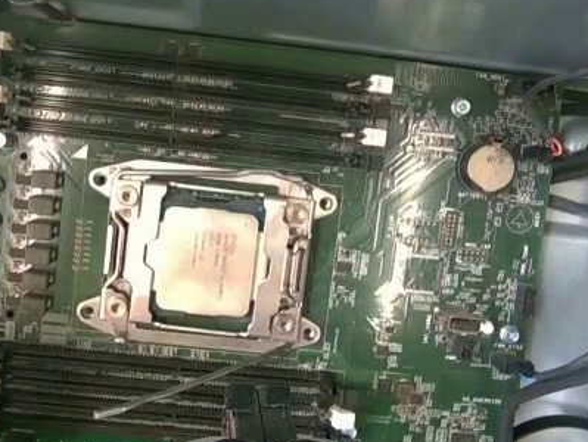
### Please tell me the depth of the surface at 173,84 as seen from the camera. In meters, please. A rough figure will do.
Looks like 0.23 meters.

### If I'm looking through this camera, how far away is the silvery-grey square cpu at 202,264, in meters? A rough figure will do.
Its depth is about 0.24 meters.

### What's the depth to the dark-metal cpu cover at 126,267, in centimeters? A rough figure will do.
The depth is 23 centimeters.

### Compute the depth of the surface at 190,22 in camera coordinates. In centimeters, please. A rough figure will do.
22 centimeters or so.

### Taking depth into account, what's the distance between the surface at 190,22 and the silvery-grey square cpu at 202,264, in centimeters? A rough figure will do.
Around 10 centimeters.

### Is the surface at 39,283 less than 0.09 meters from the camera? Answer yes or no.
No

